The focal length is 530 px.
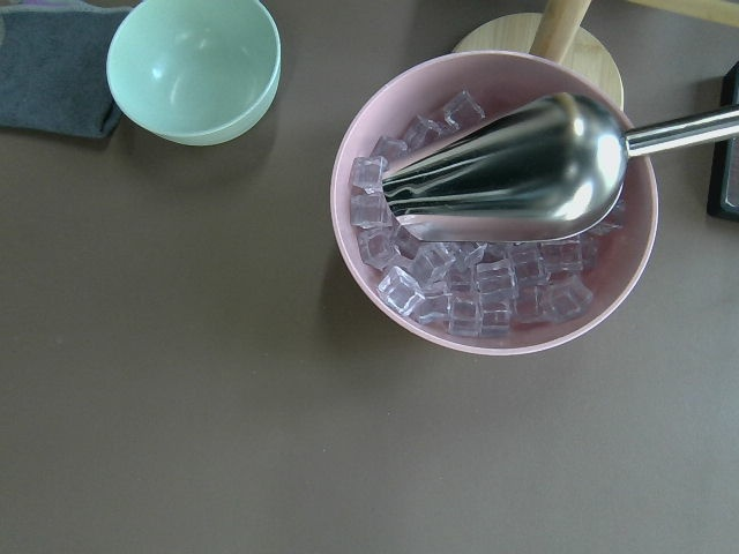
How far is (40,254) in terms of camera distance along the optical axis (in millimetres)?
434

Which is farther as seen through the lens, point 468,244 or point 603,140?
point 468,244

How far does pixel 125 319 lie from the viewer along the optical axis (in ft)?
1.374

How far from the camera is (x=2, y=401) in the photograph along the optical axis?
409 millimetres

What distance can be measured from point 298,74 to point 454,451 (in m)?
0.333

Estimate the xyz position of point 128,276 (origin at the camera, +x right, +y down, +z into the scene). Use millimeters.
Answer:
(-193, 1, 427)

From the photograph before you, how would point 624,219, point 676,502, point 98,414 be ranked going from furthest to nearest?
point 98,414, point 676,502, point 624,219

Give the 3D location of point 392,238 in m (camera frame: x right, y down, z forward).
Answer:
(0.014, -0.025, 0.358)

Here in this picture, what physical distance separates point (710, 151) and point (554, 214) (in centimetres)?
20.4

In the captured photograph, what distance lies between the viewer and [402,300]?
1.115ft

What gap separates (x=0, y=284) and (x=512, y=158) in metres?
0.407

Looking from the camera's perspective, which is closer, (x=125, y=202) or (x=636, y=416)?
(x=636, y=416)

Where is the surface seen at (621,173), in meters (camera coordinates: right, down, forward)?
(0.148, -0.060, 0.314)

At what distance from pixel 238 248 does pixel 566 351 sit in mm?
265

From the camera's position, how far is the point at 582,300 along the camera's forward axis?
1.110 feet

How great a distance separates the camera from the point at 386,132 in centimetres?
37.6

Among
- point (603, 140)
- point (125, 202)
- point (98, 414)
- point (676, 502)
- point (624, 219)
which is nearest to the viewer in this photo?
point (603, 140)

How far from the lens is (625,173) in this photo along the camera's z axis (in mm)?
318

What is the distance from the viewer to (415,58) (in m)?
0.458

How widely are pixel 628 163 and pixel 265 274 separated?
10.57 inches

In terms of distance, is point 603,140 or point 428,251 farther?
point 428,251

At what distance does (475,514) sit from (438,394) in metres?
0.086

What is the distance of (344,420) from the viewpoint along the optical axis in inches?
15.48
